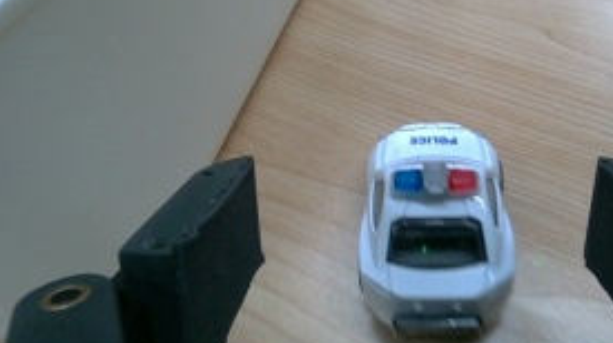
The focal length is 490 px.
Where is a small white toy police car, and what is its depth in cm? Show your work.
Position in the image: (435, 228)
Edge pixels: (362, 229), (511, 229)
Apparent size = 511 − 362 = 149 px
Actual size ≈ 3.8 cm
Distance from the camera = focal length × actual size ÷ apparent size = 490 × 3.8 ÷ 149 = 12.5 cm
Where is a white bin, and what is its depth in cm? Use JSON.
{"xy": [76, 61], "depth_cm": 10.3}
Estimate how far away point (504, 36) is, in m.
0.20
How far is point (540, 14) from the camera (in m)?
0.20
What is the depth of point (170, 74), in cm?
13.6
